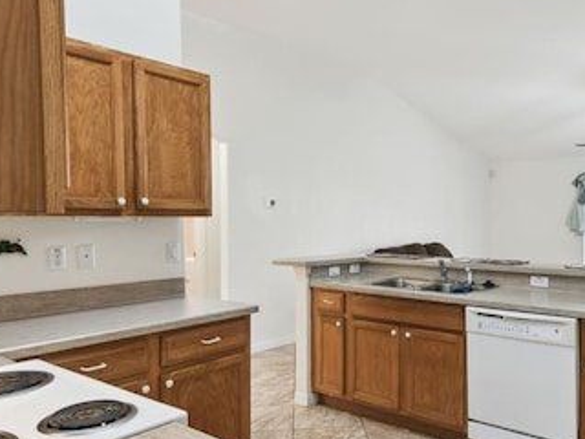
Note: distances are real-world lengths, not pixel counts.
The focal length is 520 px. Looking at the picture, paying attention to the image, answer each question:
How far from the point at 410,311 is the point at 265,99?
3.01 meters

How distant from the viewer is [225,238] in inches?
197

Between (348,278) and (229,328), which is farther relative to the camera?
(348,278)

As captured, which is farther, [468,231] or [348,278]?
[468,231]

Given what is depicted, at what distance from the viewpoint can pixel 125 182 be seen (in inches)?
102

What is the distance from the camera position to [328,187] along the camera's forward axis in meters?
5.92

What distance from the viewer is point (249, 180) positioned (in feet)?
16.9

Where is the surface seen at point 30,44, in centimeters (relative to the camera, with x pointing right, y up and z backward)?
(-28, 19, -63)

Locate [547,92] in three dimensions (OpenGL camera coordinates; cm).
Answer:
(298, 148, -561)

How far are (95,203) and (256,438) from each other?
1731mm

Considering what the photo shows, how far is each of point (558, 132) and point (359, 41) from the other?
3409mm

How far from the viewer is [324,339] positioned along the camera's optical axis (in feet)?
11.9

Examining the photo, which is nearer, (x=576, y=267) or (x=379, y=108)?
(x=576, y=267)

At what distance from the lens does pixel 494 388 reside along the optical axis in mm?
2664

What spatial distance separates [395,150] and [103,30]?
4641 mm

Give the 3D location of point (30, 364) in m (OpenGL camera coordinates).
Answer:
(-0.77, -0.44, -1.73)

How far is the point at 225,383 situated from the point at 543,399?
63.1 inches

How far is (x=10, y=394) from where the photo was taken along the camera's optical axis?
56.6 inches

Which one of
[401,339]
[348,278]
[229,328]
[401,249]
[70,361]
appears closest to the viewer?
[70,361]

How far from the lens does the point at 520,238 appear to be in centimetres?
815

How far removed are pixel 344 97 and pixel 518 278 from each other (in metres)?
3.58

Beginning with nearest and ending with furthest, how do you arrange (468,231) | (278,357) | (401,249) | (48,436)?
(48,436) → (278,357) → (401,249) → (468,231)

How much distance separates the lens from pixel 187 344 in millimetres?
2445
